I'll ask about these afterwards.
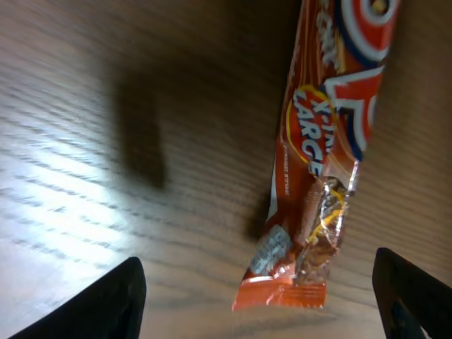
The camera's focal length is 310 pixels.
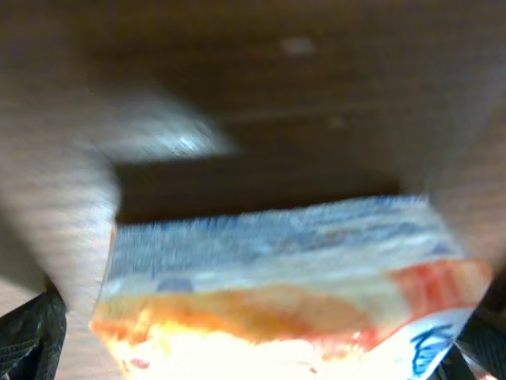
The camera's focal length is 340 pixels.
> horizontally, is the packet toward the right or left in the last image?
right
